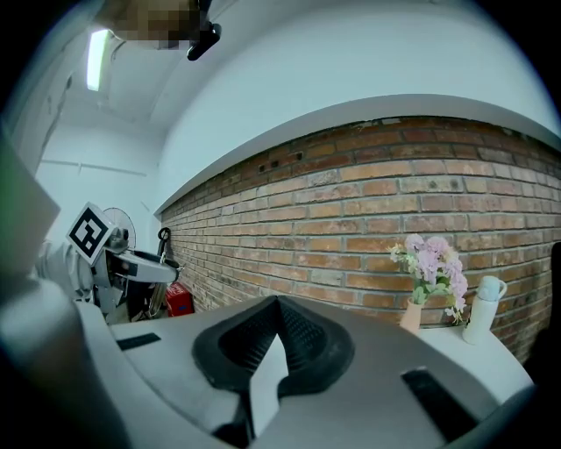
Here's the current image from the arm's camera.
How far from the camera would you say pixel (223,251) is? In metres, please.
0.726 metres
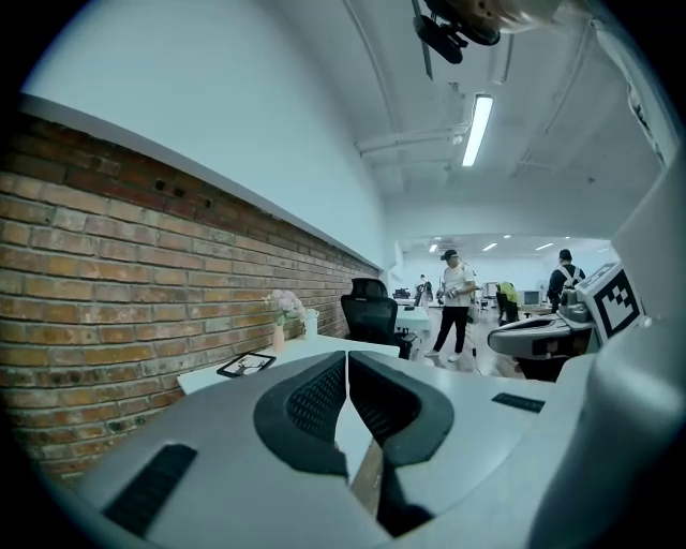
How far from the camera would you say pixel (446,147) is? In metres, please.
1.711 metres
